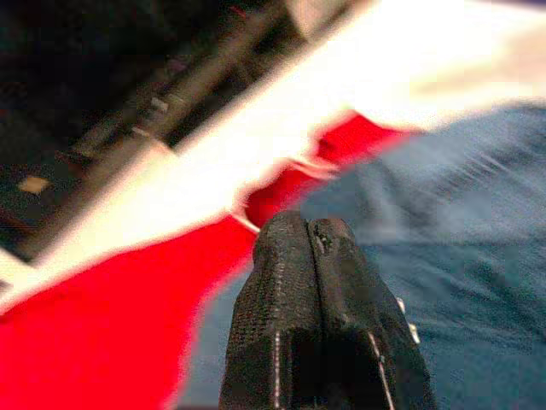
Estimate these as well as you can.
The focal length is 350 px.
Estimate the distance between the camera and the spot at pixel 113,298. 12.2 inches.
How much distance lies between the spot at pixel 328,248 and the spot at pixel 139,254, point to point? 12.2 inches.
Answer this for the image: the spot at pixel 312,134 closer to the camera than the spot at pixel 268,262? Nope.
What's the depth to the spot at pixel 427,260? 5.1 inches.
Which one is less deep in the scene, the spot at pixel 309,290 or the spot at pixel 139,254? The spot at pixel 309,290.
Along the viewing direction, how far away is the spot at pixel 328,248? 2.9 inches.
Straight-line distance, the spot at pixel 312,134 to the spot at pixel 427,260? 10.4 inches.
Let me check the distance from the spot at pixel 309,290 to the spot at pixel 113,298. 11.8 inches.
